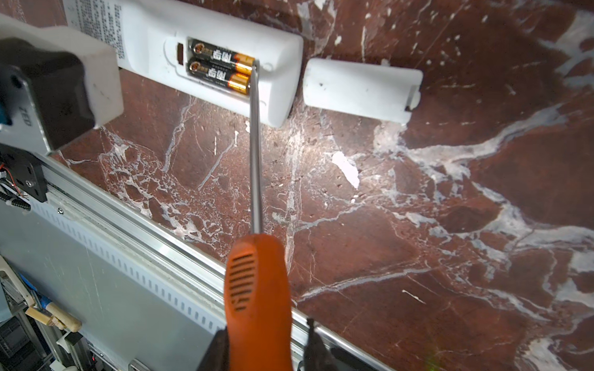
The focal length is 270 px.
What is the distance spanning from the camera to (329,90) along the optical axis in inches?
6.18

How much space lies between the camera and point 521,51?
132 millimetres

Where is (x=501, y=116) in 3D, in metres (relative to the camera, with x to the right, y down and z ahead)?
(0.098, -0.031, 0.145)

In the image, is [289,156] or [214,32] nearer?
[214,32]

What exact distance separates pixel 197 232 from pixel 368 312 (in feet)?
0.571

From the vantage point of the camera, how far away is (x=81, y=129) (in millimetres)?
100

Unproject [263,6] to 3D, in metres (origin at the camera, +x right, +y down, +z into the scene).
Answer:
(-0.020, -0.095, 0.153)

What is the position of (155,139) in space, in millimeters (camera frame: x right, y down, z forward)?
(-128, -38, 227)

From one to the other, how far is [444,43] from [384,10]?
0.032 meters

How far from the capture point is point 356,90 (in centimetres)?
15.1

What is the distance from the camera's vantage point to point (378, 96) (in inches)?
5.84

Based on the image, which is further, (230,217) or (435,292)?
(230,217)

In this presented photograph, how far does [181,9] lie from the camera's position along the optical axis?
0.492 feet

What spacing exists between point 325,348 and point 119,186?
0.946 feet

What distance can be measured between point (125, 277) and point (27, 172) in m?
0.186

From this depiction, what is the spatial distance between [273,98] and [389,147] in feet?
0.243

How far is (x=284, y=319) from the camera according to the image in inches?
2.96

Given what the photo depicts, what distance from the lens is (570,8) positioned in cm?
12.2

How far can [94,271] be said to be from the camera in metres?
0.391

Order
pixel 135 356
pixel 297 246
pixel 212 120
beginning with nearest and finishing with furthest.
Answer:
1. pixel 212 120
2. pixel 297 246
3. pixel 135 356

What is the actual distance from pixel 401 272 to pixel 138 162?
24.9cm

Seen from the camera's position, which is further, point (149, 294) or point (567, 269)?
point (149, 294)

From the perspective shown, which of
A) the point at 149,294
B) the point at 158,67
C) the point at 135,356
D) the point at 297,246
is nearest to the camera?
the point at 158,67
